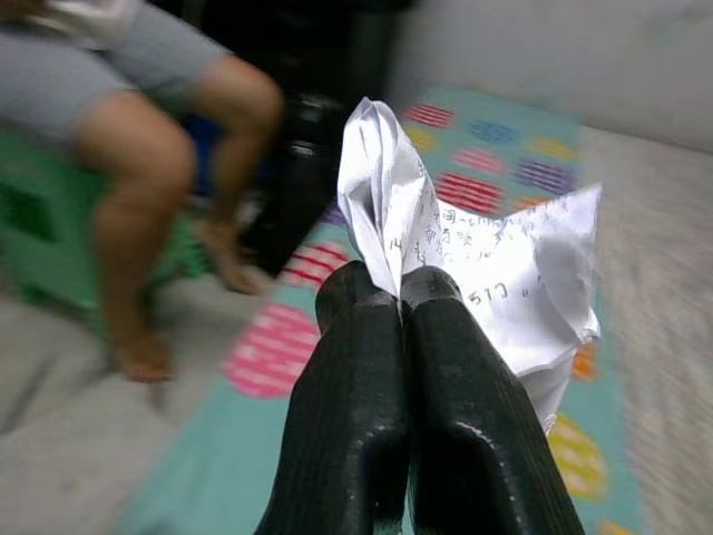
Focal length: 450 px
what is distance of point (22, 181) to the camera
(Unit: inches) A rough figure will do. About 34 in.
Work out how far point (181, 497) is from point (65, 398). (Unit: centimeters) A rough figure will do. About 65 cm.
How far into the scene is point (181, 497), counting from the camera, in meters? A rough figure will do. About 0.38 m.
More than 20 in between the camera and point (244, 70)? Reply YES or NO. YES.
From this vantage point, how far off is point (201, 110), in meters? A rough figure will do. About 0.87 m.
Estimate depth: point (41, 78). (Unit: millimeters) About 657 mm.
